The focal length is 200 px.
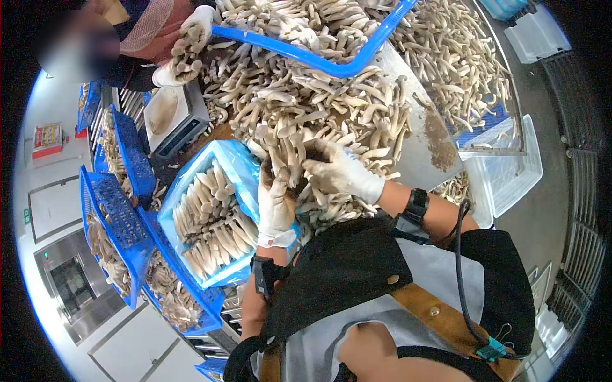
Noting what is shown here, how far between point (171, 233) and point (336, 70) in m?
0.666

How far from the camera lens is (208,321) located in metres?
0.585

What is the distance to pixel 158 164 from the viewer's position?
0.642 metres

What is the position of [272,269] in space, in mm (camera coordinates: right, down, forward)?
(-70, 127, 319)

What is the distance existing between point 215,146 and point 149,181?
1.841 ft

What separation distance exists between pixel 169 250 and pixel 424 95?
3.105 feet

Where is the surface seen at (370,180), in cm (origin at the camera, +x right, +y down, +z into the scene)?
(9.3, -2.7, 30.7)

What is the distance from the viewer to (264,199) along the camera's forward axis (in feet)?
1.137

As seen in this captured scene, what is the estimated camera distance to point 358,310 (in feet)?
0.677

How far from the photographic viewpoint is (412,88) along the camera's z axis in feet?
1.427

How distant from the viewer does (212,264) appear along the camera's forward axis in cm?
51.4

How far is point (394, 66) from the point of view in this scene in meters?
0.426

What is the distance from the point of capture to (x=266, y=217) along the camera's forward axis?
343mm

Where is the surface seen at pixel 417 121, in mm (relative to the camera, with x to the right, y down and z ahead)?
(287, -208, 454)

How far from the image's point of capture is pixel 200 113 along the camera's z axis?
1.682 feet
